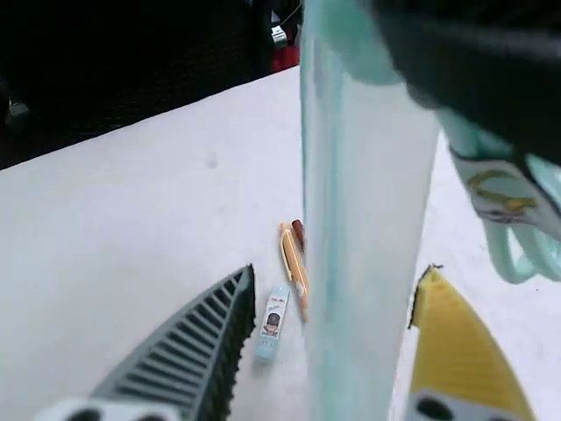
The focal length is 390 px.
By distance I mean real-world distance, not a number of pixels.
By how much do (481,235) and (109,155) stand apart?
1.305ft

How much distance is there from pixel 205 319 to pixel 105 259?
0.305 metres

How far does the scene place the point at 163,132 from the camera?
464 millimetres

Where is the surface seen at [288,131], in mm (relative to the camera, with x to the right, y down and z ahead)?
(10, -94, 463)

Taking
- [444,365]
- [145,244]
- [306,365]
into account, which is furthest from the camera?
[145,244]

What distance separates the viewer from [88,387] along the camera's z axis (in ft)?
1.012

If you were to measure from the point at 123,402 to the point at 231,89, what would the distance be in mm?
471

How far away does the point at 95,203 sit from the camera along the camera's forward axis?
1.338ft

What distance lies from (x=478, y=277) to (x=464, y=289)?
0.77 inches

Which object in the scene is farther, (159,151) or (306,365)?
(159,151)

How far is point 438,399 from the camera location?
7.9 centimetres

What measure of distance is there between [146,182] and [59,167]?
0.103m

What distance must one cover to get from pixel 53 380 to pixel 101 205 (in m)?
0.168

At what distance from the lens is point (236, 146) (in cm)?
45.0

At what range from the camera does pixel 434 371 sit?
0.091 meters

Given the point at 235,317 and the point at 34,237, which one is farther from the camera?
the point at 34,237

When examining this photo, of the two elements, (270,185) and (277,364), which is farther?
(270,185)

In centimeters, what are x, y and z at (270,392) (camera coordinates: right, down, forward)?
(-0.8, 13.8, 30.4)

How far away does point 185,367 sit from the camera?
0.288 ft

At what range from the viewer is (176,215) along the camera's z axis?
0.399 meters

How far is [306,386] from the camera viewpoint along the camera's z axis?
304 millimetres

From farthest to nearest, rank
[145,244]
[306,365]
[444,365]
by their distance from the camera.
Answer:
[145,244] > [306,365] > [444,365]

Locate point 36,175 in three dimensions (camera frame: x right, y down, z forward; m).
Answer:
(-0.264, -0.038, 0.429)
